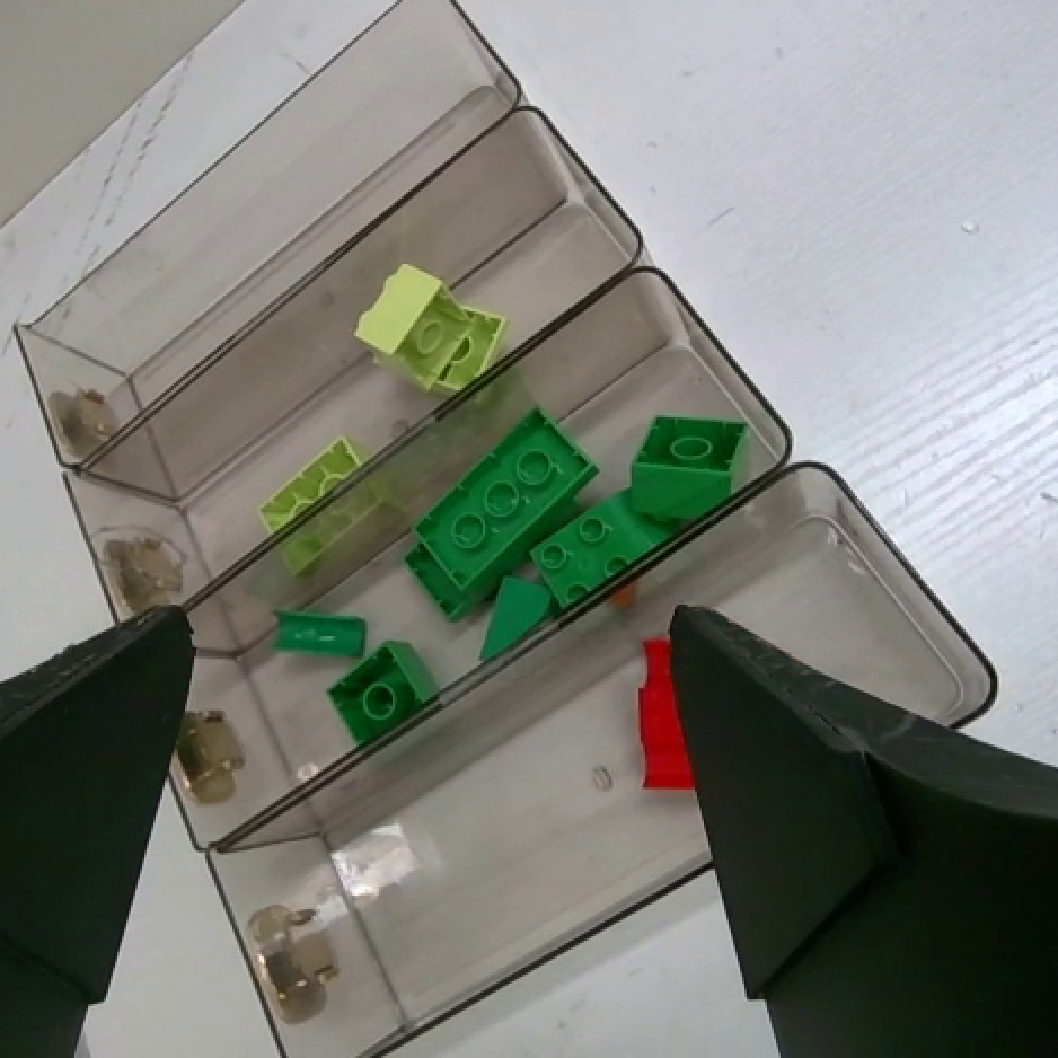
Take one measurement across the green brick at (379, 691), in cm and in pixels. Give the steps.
Actual span ≈ 3.6 cm
Opposite edges: (342, 717), (423, 663)
Span in the image = √((423 − 342)² + (717 − 663)²) = 97 px
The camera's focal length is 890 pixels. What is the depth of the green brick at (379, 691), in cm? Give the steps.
Depth = focal length × actual span ÷ span in the image = 890 × 3.6 ÷ 97 = 33.0 cm
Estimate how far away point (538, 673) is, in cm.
30.9
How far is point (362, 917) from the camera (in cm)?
32.7
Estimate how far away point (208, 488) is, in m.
0.399
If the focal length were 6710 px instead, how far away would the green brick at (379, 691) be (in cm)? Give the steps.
Depth = focal length × actual span ÷ span in the image = 6710 × 3.6 ÷ 97 = 249.0 cm
